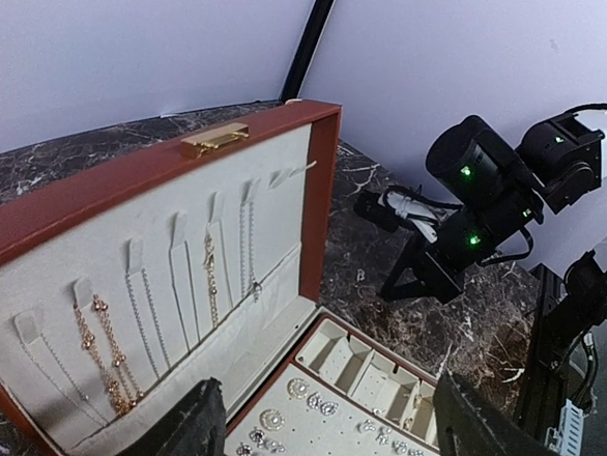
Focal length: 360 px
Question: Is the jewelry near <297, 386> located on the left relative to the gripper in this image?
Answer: yes

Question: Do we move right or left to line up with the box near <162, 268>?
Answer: left

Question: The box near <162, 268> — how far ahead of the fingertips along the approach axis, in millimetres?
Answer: 60 millimetres

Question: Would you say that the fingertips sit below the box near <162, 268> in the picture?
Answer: yes

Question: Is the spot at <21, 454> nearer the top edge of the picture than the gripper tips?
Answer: no

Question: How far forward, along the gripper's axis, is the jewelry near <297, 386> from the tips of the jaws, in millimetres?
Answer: 97 millimetres

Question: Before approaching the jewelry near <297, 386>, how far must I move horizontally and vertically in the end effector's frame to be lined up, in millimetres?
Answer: 21 millimetres left and 121 millimetres down

